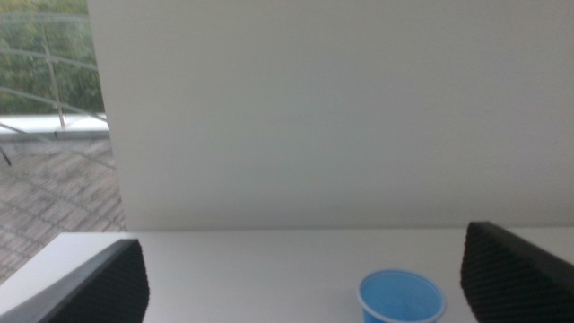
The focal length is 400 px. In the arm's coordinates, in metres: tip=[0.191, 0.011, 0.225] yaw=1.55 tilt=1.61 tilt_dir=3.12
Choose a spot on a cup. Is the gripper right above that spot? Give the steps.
Cup: pixel (401, 297)
Going straight down, the gripper lands: below the image
Offset right in the image ≈ 0.104 m
Offset up in the image ≈ 0.213 m
Image right, in the arm's axes = (cos(yaw), sin(yaw)) = (cos(1.55), sin(1.55)) = (0.021, 1.000)
Image up, in the arm's axes = (-sin(yaw), cos(yaw)) = (-1.000, 0.021)
Move = offset right * image right + offset up * image up = 0.104 * (0.021, 1.000) + 0.213 * (-1.000, 0.021) = (-0.211, 0.108) m
Goal = tip + move = (0.191, 0.011) + (-0.211, 0.108) = (-0.020, 0.119) m
Length of the move = sqrt((-0.211)^2 + 0.108^2) = 0.237 m
Lined up (within 0.02 m)? 0.237 >= 0.02, so no
